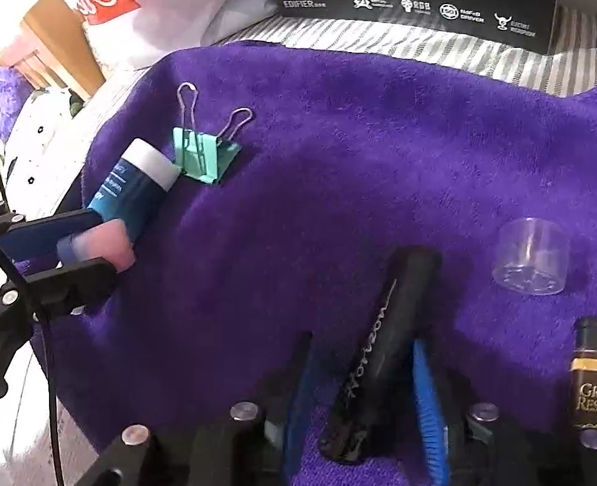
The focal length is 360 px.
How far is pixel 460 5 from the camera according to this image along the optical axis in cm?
17.0

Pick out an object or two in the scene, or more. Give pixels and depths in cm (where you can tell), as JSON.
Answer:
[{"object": "towel", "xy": [417, 145], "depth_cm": 15.5}, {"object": "clear cap", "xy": [532, 263]}, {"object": "black script-marked stick", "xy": [387, 352], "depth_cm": 10.9}]

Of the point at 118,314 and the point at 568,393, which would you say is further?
the point at 118,314

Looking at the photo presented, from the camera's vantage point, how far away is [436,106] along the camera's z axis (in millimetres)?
140

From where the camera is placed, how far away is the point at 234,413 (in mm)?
78

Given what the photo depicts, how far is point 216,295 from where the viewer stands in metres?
0.16

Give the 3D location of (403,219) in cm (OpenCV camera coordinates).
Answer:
(4.3, -1.0, 14.4)

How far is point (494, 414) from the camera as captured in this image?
68mm

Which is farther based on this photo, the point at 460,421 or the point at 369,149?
the point at 369,149

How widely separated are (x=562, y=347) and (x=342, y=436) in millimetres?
83

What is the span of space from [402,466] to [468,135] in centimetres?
13.4

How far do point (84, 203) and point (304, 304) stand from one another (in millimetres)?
159

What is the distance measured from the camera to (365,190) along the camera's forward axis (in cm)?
15.7

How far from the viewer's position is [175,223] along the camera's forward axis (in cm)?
19.3

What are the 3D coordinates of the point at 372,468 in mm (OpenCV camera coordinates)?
(23, 80, 109)

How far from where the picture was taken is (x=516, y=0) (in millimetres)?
142

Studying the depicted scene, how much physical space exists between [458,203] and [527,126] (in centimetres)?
4.4
